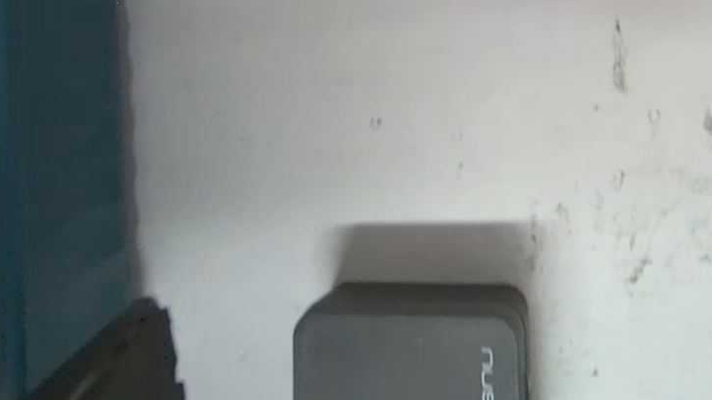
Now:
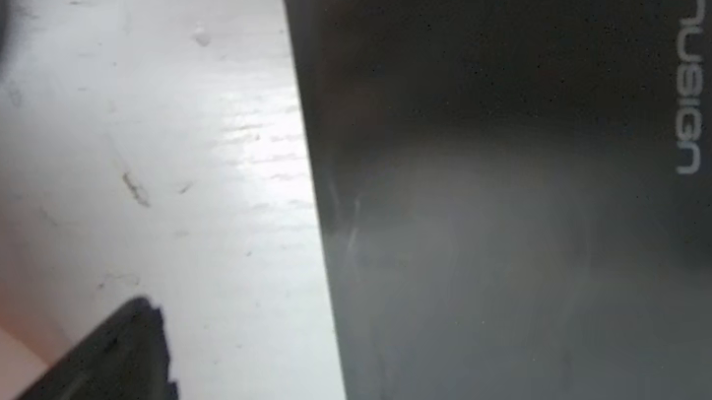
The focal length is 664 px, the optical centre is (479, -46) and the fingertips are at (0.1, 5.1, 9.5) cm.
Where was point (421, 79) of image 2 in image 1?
[359, 390]
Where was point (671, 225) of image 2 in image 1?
out of view
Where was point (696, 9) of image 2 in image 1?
[489, 358]
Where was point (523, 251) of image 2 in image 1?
out of view
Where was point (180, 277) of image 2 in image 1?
out of view
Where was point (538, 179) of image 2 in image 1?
out of view
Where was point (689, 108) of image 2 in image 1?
out of view
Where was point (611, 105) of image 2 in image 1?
out of view
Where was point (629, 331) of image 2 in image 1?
out of view
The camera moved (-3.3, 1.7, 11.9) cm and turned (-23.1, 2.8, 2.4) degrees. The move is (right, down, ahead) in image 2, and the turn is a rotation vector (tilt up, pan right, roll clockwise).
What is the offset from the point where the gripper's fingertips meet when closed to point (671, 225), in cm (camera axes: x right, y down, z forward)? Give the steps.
Match in image 1: out of view, so can't triangulate
Estimated depth ≈ 10.1 cm
Right of the camera ≈ 2.9 cm
Down from the camera ≈ 3.8 cm
From the fingertips = (right, down, depth) - fingertips = (2.9, 3.8, 10.1) - (0.1, 5.1, 9.5) = (2.8, -1.3, 0.6) cm
Is that point where the fingertips would close? maybe
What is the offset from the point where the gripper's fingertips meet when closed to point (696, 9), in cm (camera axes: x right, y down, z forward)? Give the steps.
Match in image 1: (489, 358)
Lens distortion: small
Without the rotation = (489, 358) rotated by (23.1, -2.8, -2.4) degrees = (466, 50)
Disparity in x = 466 - 696 = -230 px
Pixels from centre = 466 - 479 = -13 px
Depth = (focal length · move right - pixels from centre · move ahead) / disparity = (664 · (-3.3) - (-13) · 11.9) / (-230) = (-2191.2 - (-154.7)) / (-230) = -2036.5 / (-230) = 8.9 cm
Right of the camera = (x - centre x) · depth / focal length = (696 - 479) · 8.9 / 664 = 2.9 cm
Down from the camera = (y - centre y) · depth / focal length = (9 - (-46)) · 8.9 / 664 = 0.7 cm
From the fingertips = (right, down, depth) - fingertips = (2.9, 0.7, 8.9) - (0.1, 5.1, 9.5) = (2.8, -4.4, -0.6) cm
Is that point where the fingertips would close? no
